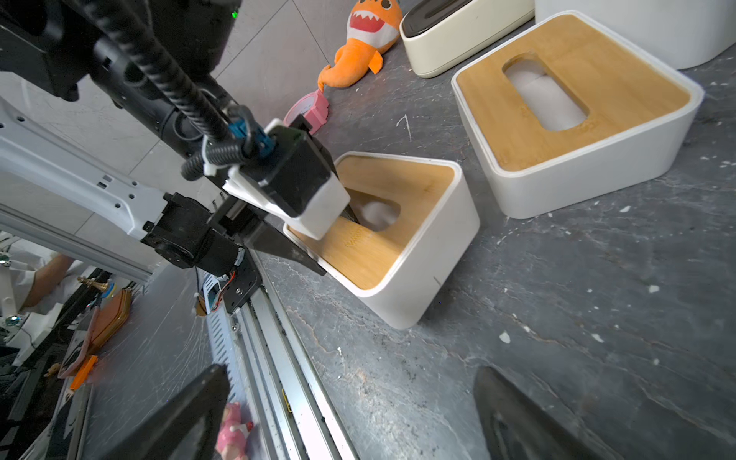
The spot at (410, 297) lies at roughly 18.9 centimeters from the camera.
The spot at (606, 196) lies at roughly 21.8 centimeters from the camera.
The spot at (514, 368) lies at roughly 19.1 centimeters from the camera.
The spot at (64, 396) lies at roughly 55.3 centimeters from the camera.
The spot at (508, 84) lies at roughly 26.2 centimeters from the camera.
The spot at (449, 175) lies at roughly 18.9 centimeters from the camera.
